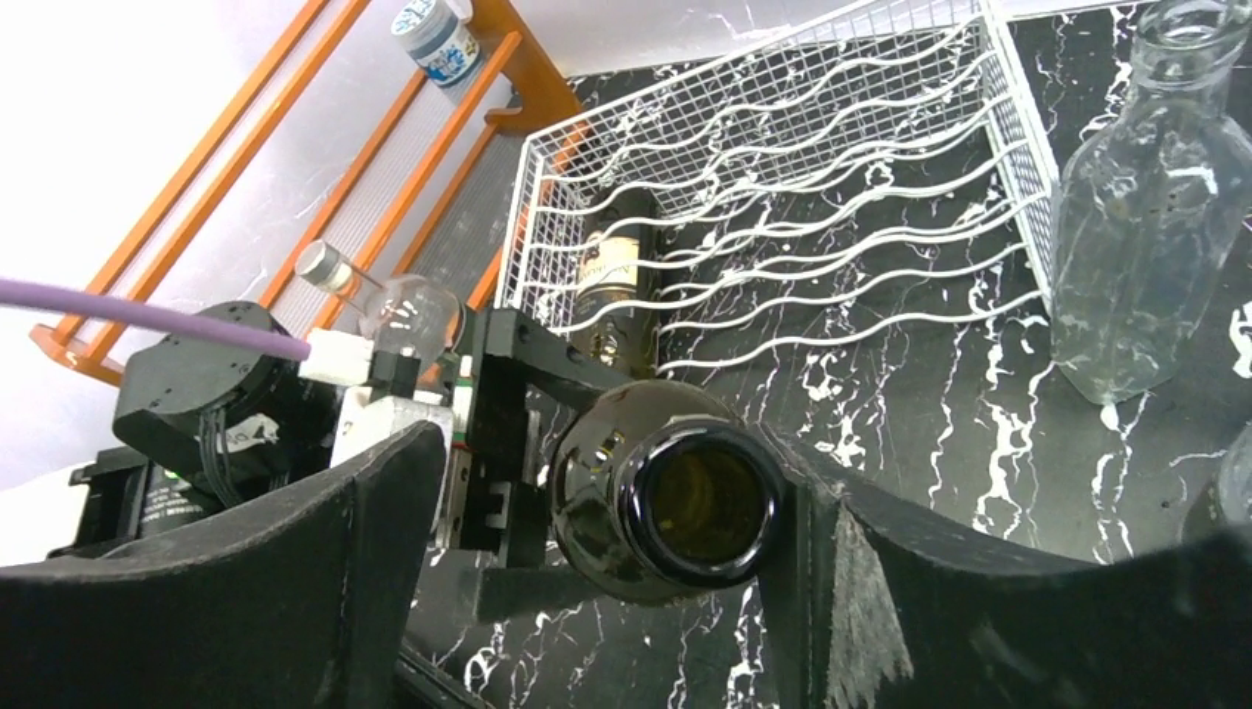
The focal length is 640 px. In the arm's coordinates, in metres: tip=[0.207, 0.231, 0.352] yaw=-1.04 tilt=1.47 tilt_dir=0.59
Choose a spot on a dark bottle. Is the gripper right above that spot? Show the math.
Dark bottle: at (666, 486)
Where the gripper would land: (880, 645)
Offset right in the picture ≈ 0.024 m (measured in the arm's xy plane; from this camera angle, the point appears left of the landing spot)
Offset up in the picture ≈ -0.022 m (measured in the arm's xy plane; from this camera angle, the point appears above the landing spot)
Picture right, in the arm's axes = (cos(yaw), sin(yaw)) = (cos(-1.04), sin(-1.04)) = (0.506, -0.862)
Picture up, in the arm's axes = (-sin(yaw), cos(yaw)) = (0.862, 0.506)
Move = offset right * picture right + offset up * picture up = 0.024 * (0.506, -0.862) + (-0.022) * (0.862, 0.506) = (-0.007, -0.032) m
Target = tip + move = (0.207, 0.231) + (-0.007, -0.032) = (0.200, 0.199) m
Length of the move = sqrt((-0.007)^2 + (-0.032)^2) = 0.033 m
Lined up (within 0.02 m)? 0.033 >= 0.02, so no
